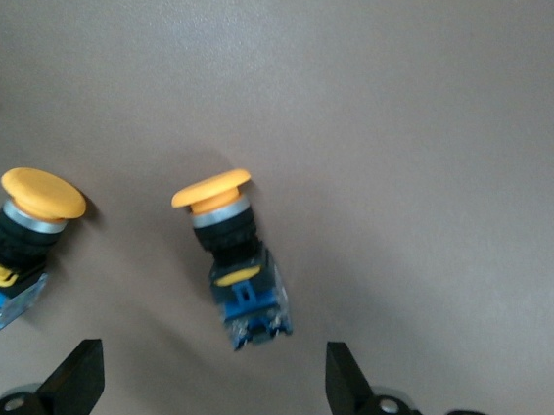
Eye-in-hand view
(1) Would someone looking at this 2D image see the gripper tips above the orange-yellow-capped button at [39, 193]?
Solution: Nope
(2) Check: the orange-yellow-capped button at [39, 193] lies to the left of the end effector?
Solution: Yep
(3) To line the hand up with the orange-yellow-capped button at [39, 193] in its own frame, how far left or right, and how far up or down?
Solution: Left: 3.2 inches; up: 2.6 inches
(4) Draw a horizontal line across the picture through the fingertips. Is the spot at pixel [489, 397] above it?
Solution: Nope
